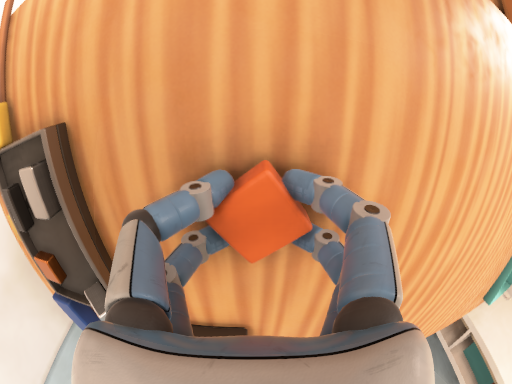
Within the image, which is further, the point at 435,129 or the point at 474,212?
the point at 474,212

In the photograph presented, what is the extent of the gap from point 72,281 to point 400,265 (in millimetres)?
411

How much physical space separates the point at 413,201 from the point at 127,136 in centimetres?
23.5

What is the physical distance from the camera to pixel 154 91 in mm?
110

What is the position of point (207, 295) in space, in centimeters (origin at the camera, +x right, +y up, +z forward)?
(-5.0, -10.7, 19.1)

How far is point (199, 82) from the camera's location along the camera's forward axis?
109 millimetres

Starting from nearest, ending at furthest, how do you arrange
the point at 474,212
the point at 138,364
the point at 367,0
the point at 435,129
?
the point at 138,364 < the point at 367,0 < the point at 435,129 < the point at 474,212

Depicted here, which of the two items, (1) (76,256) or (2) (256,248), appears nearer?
(2) (256,248)

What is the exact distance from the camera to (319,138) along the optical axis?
0.125 meters

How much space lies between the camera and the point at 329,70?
0.348 ft

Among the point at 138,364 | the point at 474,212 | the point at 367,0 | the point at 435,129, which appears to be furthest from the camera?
the point at 474,212

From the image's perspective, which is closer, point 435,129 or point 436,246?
point 435,129

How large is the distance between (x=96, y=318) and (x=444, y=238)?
1.725 ft

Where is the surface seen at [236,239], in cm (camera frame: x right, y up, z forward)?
(-1.2, -2.9, 12.5)

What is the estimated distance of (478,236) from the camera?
17.7cm

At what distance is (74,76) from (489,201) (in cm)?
47.2

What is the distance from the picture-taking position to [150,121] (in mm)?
118

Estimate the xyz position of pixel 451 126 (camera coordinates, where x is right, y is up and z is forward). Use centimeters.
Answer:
(16.9, 5.7, 11.6)

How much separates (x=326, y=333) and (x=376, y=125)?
0.419 feet

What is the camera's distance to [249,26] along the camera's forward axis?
0.095m

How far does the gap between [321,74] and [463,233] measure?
10.72 inches

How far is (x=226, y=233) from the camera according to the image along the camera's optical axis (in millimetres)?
123

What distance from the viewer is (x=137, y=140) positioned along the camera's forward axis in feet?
0.404
